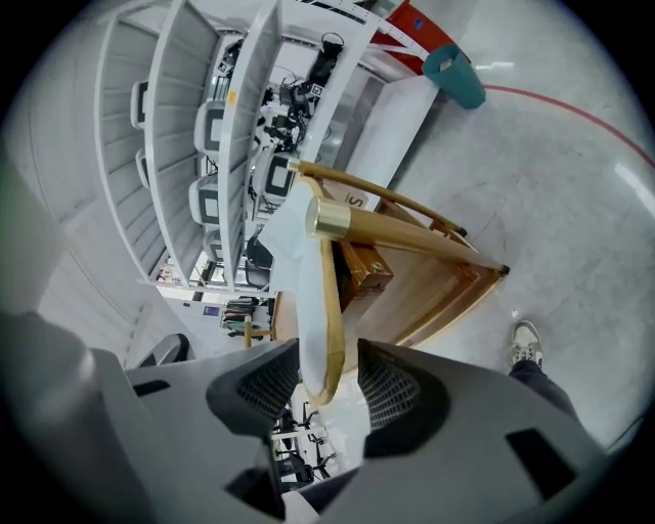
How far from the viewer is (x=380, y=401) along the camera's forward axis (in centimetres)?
6.8

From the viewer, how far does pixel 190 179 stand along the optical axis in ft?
2.93

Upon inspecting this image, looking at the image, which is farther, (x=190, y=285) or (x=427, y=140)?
(x=190, y=285)

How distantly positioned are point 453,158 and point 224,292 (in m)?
1.83

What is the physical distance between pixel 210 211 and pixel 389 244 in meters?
1.08

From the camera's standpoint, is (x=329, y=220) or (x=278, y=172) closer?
(x=329, y=220)

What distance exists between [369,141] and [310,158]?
1.943 ft

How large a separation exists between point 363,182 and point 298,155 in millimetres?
819

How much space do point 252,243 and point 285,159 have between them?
0.76m

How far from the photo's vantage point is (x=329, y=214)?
0.08m

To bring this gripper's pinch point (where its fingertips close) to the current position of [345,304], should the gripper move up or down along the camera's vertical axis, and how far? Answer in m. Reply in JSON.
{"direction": "up", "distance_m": 0.027}

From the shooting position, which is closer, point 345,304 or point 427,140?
point 345,304

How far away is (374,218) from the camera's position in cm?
9.1

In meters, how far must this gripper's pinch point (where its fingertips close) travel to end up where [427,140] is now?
1.11

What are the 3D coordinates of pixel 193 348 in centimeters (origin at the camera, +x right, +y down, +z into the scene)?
(-339.1, 211.9, 297.3)

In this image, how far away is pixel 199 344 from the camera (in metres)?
3.09

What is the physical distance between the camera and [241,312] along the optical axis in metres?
3.74

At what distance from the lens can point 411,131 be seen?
599 mm

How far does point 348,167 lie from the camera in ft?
3.85

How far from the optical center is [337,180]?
0.27m

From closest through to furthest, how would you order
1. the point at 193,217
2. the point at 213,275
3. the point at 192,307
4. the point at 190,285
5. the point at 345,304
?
the point at 345,304 → the point at 193,217 → the point at 190,285 → the point at 192,307 → the point at 213,275

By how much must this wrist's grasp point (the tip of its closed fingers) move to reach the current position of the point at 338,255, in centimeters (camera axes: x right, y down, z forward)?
(1.5, -6.0, 0.1)

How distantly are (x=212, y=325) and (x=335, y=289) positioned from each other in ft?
16.12

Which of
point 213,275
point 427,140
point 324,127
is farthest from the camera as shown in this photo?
point 213,275

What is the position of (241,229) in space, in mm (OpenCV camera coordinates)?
(-843, -360, 1404)

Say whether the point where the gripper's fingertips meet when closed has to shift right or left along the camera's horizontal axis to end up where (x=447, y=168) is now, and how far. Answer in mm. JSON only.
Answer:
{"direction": "right", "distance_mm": 605}

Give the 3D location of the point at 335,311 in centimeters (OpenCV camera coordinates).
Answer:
(0.5, 2.7, 8.8)
